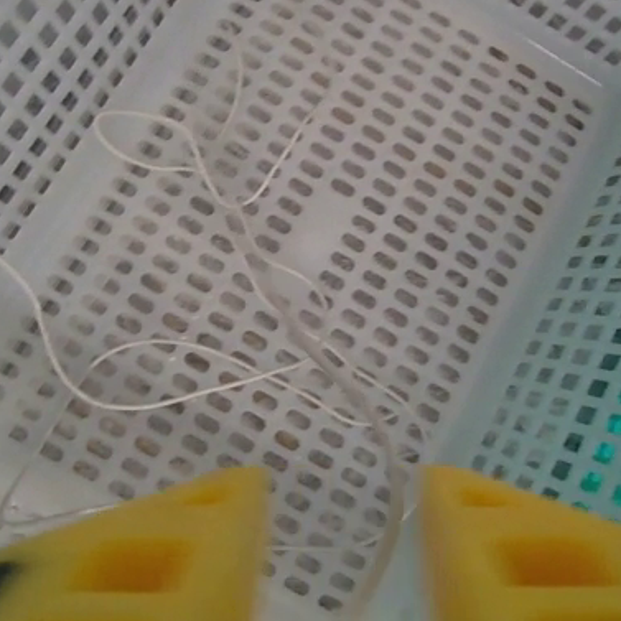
If arms enter from the left and right edges of the photo and the nearer arm always does the grasp, should the left arm take the white basket at (552, 190)?
no
If you ran np.fliplr on the photo, which side would the white basket at (552, 190) appear on, right or left?
left
